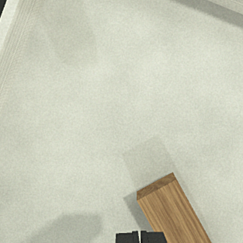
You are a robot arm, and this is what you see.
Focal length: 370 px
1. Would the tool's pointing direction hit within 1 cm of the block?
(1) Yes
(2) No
2
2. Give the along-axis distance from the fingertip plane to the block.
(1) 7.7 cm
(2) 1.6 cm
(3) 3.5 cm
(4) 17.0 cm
3
